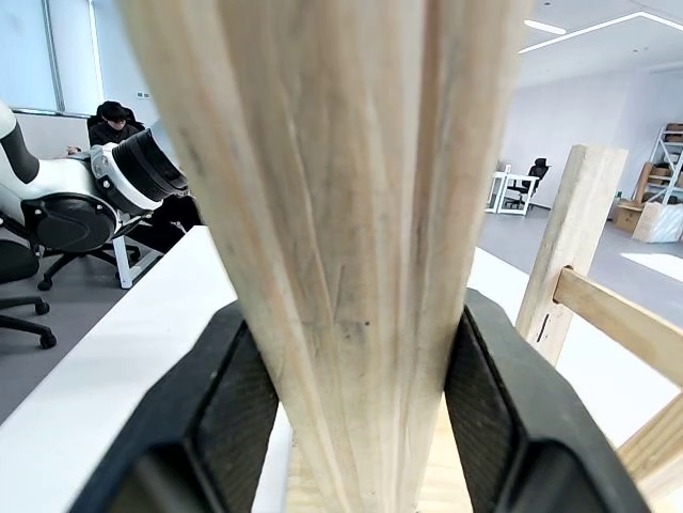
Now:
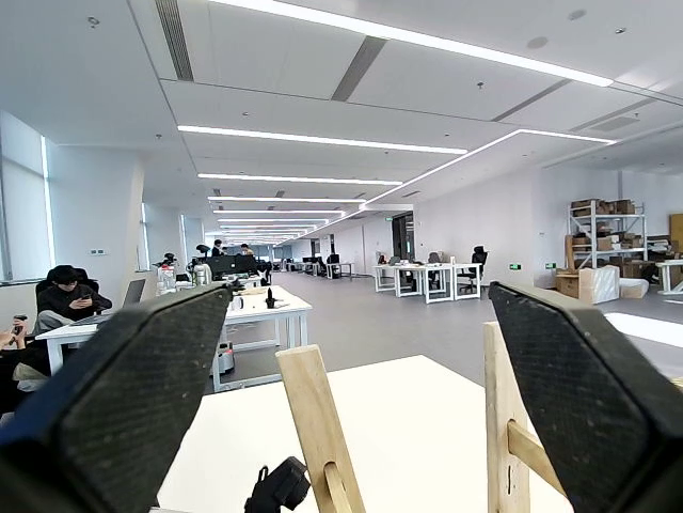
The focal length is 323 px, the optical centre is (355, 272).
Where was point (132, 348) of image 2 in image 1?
on the gripper
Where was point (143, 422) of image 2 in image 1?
on the gripper
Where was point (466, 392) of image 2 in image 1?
[500, 268]
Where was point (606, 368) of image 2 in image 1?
on the gripper
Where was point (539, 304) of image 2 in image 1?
on the gripper
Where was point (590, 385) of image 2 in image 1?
on the gripper
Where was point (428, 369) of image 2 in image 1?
hidden
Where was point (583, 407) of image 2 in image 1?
on the gripper
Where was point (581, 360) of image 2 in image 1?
on the gripper
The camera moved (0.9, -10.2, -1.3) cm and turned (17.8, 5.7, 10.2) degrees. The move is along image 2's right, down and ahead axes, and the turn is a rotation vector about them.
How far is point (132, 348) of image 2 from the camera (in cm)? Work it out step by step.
Same point in image 1: it moves with the camera, so can't triangulate
Depth by eye ≈ 6.4 cm
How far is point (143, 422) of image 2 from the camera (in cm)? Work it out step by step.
Same point in image 1: it moves with the camera, so can't triangulate
Depth by eye ≈ 6.8 cm
